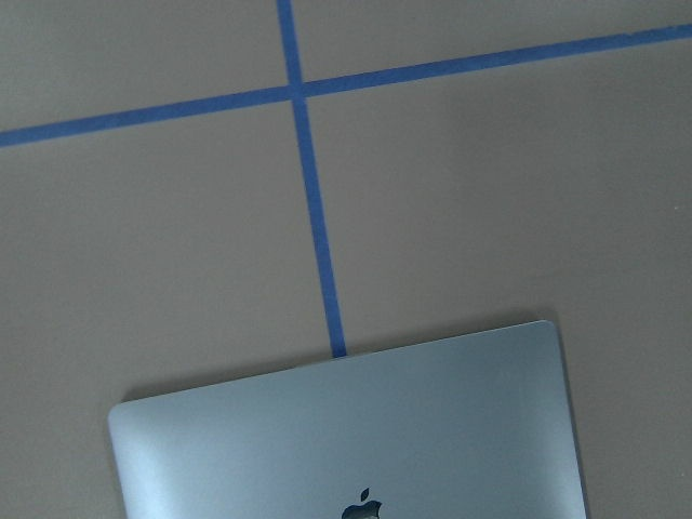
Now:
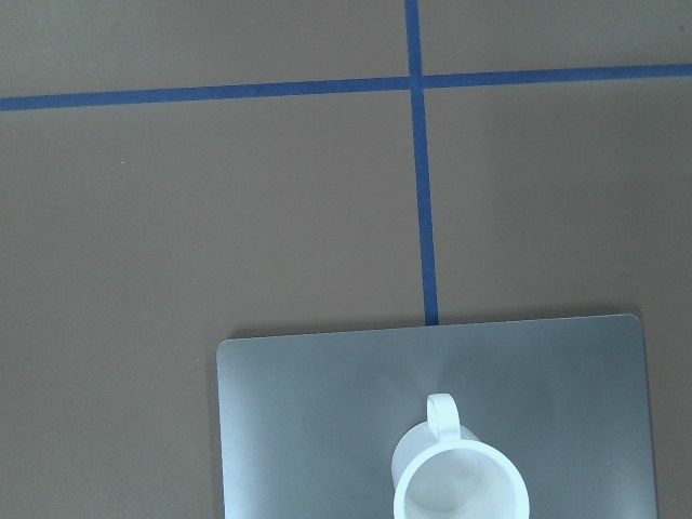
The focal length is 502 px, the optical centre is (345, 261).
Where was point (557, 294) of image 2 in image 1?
[470, 309]
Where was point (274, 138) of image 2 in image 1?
[144, 171]
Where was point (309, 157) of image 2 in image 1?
[186, 187]
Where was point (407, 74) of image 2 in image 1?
[285, 82]
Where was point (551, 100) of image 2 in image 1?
[447, 97]
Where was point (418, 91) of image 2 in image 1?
[300, 101]
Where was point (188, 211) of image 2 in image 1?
[58, 261]
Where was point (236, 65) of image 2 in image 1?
[90, 91]
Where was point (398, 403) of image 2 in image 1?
[310, 444]
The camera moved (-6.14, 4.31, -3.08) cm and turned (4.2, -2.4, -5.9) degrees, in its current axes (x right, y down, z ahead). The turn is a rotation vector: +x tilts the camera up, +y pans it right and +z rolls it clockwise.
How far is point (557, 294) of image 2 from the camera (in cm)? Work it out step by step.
Match in image 1: (470, 309)
Lens distortion: small
Without the rotation = (470, 309) rotated by (-4.2, 2.4, 5.9) degrees = (486, 361)
Parallax in x = 486 − 557 = -71 px
Pixels from centre = 486 − 345 = 141 px
Depth = (focal length × move right − pixels from centre × move ahead) / parallax = (502 × (-6.14) − 141 × (-3.08)) / (-71) = (-3082.28 − (-434.28)) / (-71) = -2648 / (-71) = 37.3 cm
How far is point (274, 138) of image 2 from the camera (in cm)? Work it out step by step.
Match in image 1: (144, 171)
Lens distortion: small
Without the rotation = (144, 171) rotated by (-4.2, 2.4, 5.9) degrees = (178, 191)
Parallax in x = 178 − 274 = -96 px
Pixels from centre = 178 − 345 = -167 px
Depth = (focal length × move right − pixels from centre × move ahead) / parallax = (502 × (-6.14) − (-167) × (-3.08)) / (-96) = (-3082.28 − 514.36) / (-96) = -3596.64 / (-96) = 37.5 cm
